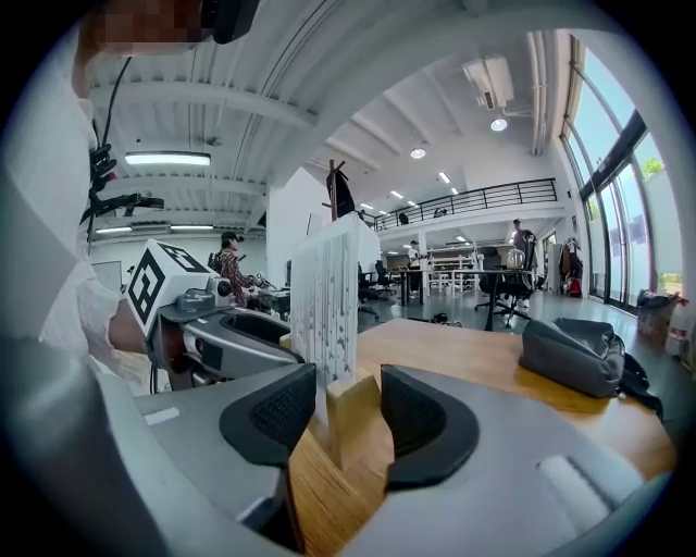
Question: Quick one: pixel [413, 387] nearer the lens than pixel [450, 211]?
(a) Yes
(b) No
Answer: (a)

Question: If I'm looking through this camera, how far away is pixel [266, 356]?
(a) 0.06 meters
(b) 0.10 meters
Answer: (b)

Question: Can you tell if pixel [358, 130] is more than 8 meters away from the camera?
(a) No
(b) Yes
Answer: (a)

Question: How much distance separates the camera from pixel [222, 208]?
(a) 3.36 meters
(b) 5.94 meters
Answer: (a)

Question: I'm trying to figure out if pixel [418, 304] or pixel [207, 245] is closer to the camera. Which?
(a) pixel [418, 304]
(b) pixel [207, 245]
Answer: (a)

